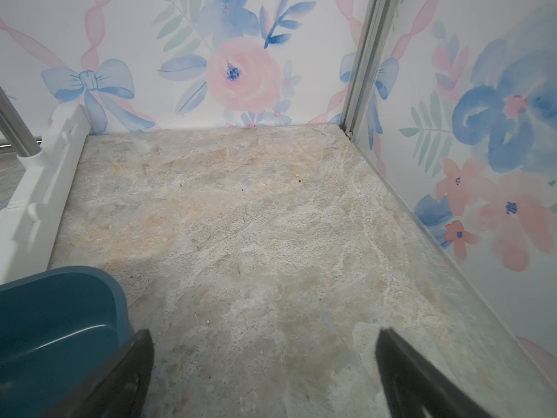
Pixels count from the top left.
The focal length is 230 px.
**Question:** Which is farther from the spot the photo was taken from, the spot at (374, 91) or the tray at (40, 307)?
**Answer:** The spot at (374, 91).

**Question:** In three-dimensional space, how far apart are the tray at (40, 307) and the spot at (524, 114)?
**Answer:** Approx. 45.7 centimeters.

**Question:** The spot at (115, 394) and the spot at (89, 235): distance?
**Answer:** Approx. 26.8 centimeters.

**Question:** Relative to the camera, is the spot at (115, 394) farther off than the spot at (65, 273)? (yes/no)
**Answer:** No.

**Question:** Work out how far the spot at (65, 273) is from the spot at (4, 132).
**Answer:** Approx. 20.2 centimeters.

